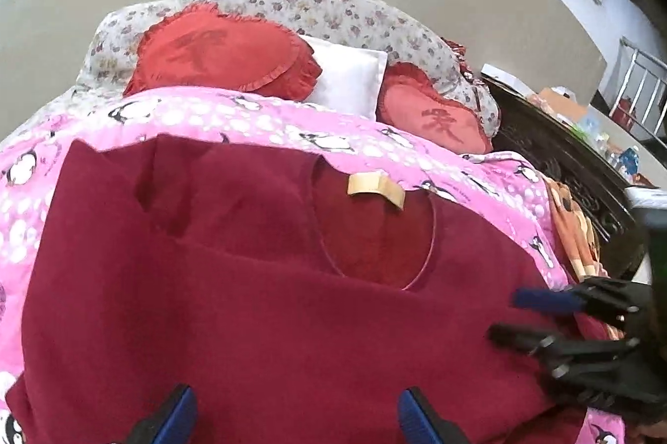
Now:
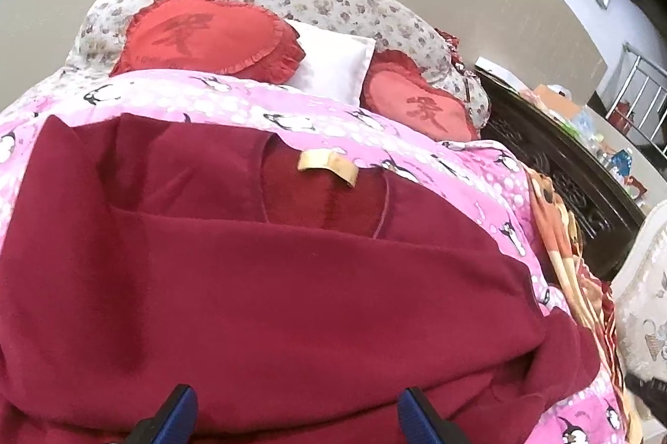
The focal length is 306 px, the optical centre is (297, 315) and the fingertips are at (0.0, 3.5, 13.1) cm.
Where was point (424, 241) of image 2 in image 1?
[472, 264]
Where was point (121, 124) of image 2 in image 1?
[159, 144]
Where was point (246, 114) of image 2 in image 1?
[282, 134]
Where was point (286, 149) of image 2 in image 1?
[334, 172]
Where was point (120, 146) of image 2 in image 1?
[159, 168]
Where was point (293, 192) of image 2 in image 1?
[345, 218]
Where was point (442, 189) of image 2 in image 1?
[479, 208]
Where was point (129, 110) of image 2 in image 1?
[163, 129]
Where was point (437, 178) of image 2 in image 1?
[472, 196]
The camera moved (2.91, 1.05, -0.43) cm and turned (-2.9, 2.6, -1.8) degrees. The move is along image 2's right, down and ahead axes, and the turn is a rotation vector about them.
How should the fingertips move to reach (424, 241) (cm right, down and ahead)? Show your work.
In image 1: (472, 264)
Lens distortion: too large to triangulate
Estimated depth ~ 21.3 cm
Right of the camera ~ 9.6 cm
Down from the camera ~ -5.6 cm
Offset = (right, down, depth) - fingertips = (9.6, -5.6, 21.3) - (0.0, 3.5, 13.1) = (9.6, -9.1, 8.2) cm
Would the fingertips close on that exact spot? no
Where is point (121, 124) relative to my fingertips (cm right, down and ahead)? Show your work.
In image 1: (159, 144)
Lens distortion: too large to triangulate
Estimated depth ~ 15.4 cm
Right of the camera ~ -12.1 cm
Down from the camera ~ -13.1 cm
Offset = (right, down, depth) - fingertips = (-12.1, -13.1, 15.4) - (0.0, 3.5, 13.1) = (-12.1, -16.6, 2.3) cm
Would the fingertips close on that exact spot? no
